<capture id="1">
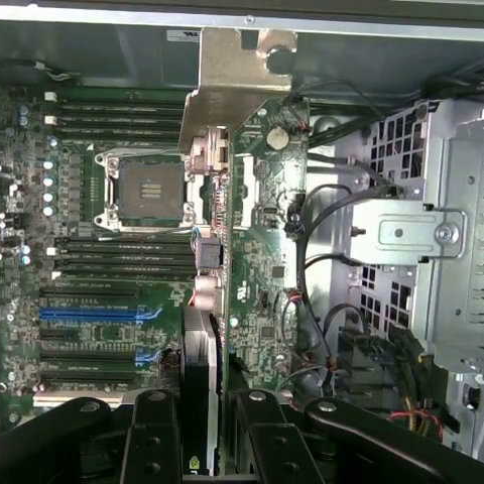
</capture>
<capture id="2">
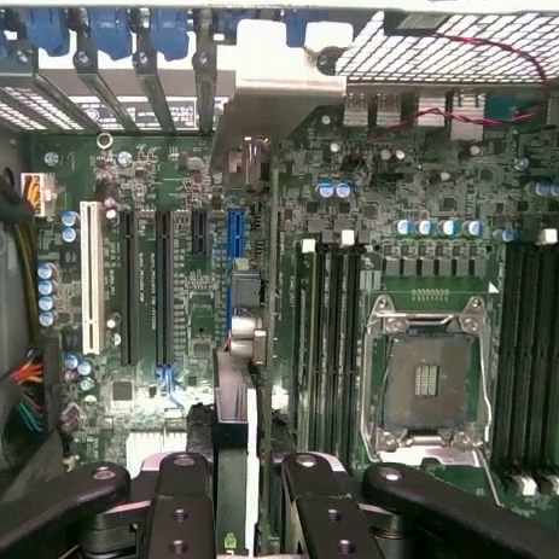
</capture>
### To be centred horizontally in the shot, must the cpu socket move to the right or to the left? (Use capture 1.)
right

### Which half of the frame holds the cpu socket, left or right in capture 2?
right

